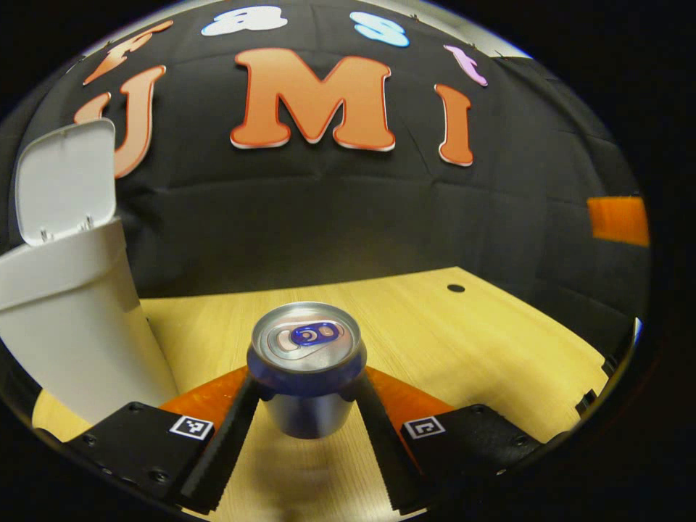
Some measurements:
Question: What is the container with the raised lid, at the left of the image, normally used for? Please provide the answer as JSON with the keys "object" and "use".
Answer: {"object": "bin", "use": "holding rubbish until it is disposed of"}

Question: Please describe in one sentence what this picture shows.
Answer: A gripper with black and orange fingers holds a drink can above a wooden table, with an open-lidded bin on the left and colourful letters on a dark cloth backdrop.

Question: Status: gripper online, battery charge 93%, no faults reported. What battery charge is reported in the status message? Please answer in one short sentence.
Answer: The reported battery charge is 93%.

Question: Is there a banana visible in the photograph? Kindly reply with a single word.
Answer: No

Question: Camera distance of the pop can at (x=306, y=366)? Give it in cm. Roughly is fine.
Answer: Approx. 9 centimetres

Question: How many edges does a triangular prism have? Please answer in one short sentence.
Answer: A triangular prism has nine edges.

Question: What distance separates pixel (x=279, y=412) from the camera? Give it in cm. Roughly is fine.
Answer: Approx. 10 centimetres

